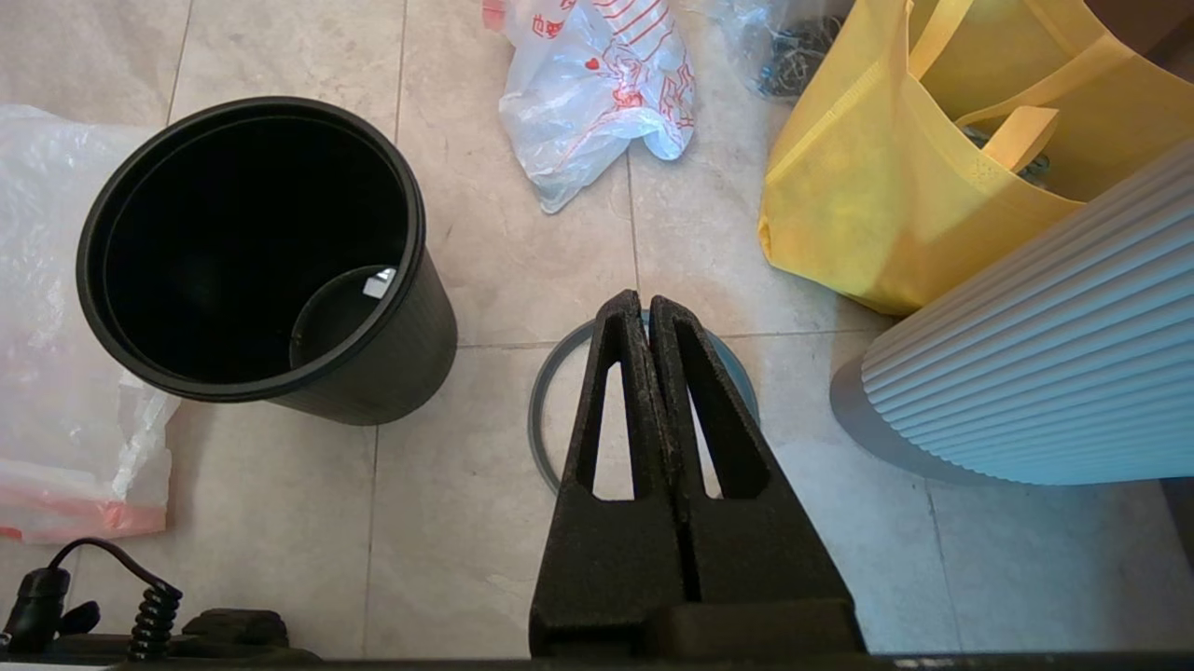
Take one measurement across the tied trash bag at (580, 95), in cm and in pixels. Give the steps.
True size ≈ 23.9 cm
Opposite edges: (499, 109), (693, 78)
Apparent size = √((693 − 499)² + (109 − 78)²) = 196 px
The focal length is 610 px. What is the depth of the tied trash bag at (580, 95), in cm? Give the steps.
Distance = focal length × true size ÷ apparent size = 610 × 23.9 ÷ 196 = 74.4 cm
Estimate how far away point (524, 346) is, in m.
0.704
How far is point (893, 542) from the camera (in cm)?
65.3
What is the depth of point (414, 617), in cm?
61.2
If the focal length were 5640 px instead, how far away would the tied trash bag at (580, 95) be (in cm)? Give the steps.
Distance = focal length × true size ÷ apparent size = 5640 × 23.9 ÷ 196 = 687.7 cm
